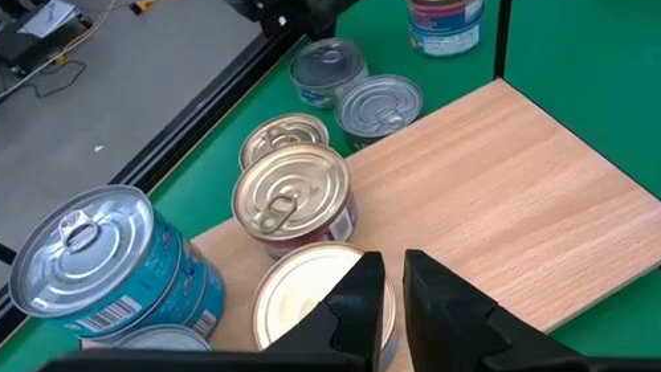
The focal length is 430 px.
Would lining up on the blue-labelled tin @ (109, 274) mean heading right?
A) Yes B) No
B
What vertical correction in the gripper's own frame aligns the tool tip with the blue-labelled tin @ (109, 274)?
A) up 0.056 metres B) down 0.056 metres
B
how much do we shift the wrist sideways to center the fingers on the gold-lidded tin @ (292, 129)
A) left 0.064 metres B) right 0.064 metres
A
